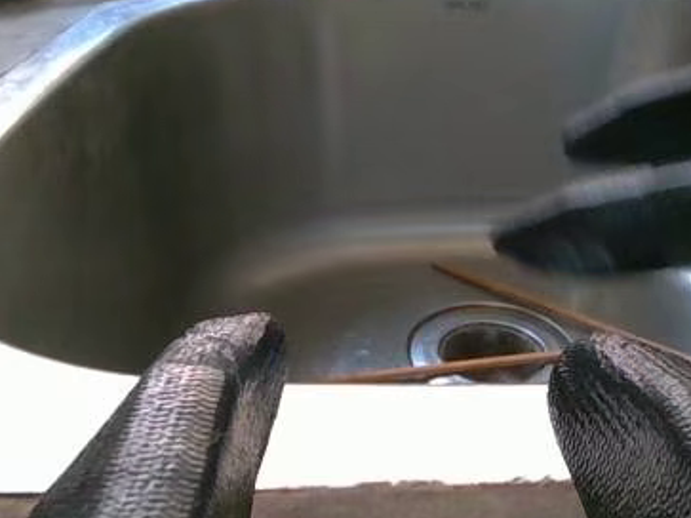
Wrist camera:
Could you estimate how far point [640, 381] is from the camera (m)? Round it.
0.08 meters
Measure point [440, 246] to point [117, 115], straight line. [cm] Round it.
27 centimeters
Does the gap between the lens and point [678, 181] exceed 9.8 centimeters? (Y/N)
Y
